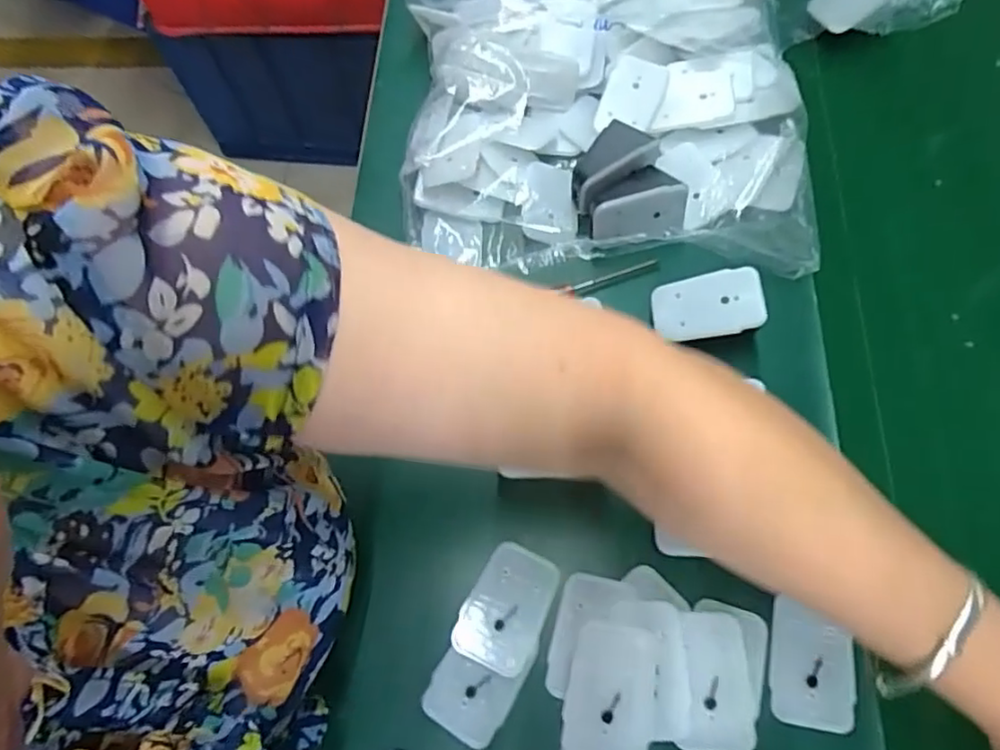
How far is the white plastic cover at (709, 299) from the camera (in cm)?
41.7
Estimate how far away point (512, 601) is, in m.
0.374
